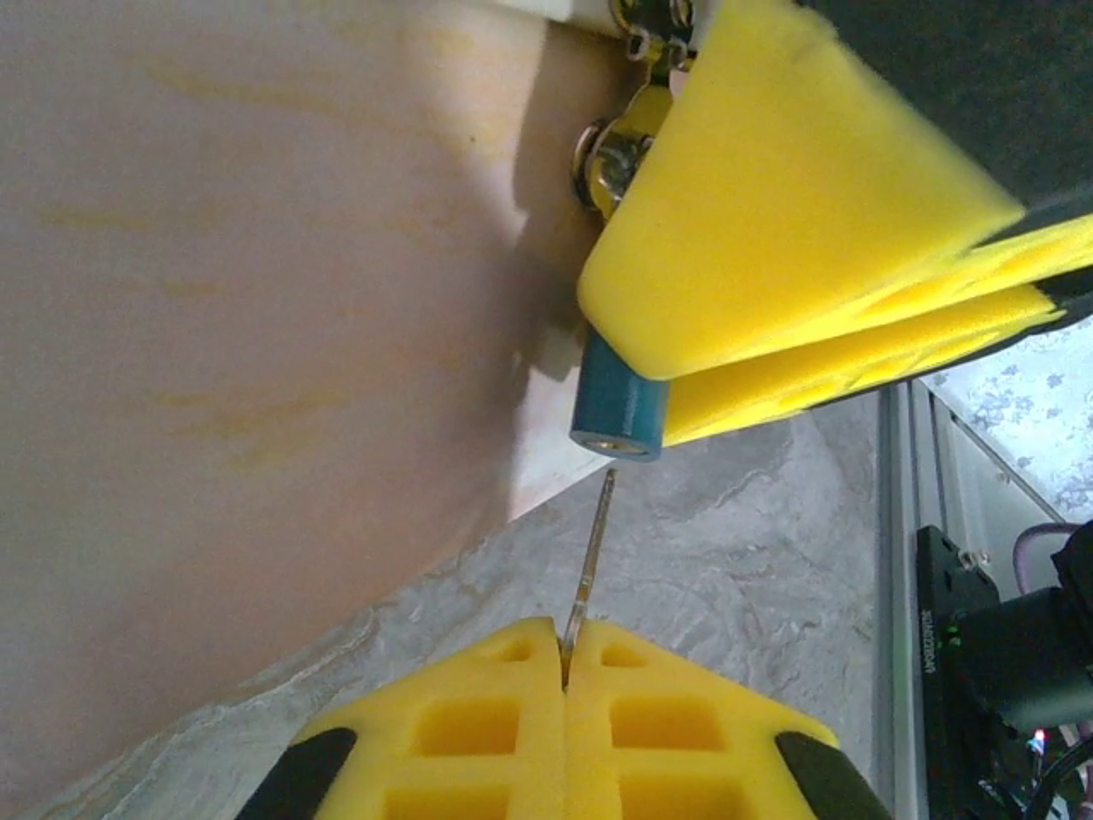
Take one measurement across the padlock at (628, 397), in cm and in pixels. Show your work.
Physical size ≈ 1.0 cm
Edges: (578, 389), (666, 404)
Apparent size = √((666 - 578)² + (404 - 389)²) = 89 px
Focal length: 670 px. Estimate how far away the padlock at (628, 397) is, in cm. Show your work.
Depth = focal length · physical size / apparent size = 670 · 1.0 / 89 = 7.5 cm
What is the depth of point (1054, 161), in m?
0.050
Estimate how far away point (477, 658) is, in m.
0.079
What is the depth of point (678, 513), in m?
0.311
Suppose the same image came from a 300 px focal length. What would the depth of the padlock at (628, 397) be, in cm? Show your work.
Depth = focal length · physical size / apparent size = 300 · 1.0 / 89 = 3.4 cm
